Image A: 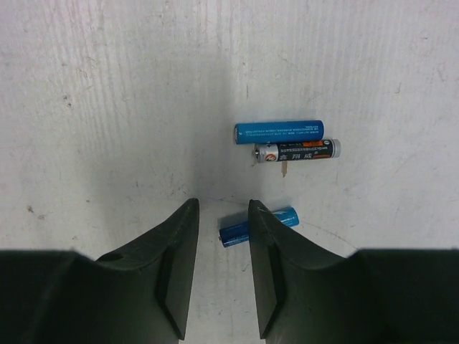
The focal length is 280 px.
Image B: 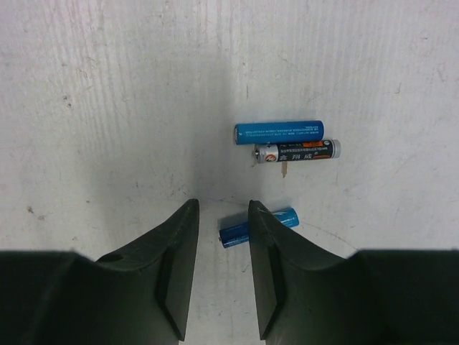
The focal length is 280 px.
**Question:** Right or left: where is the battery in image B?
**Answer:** Right.

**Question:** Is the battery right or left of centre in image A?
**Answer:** Right.

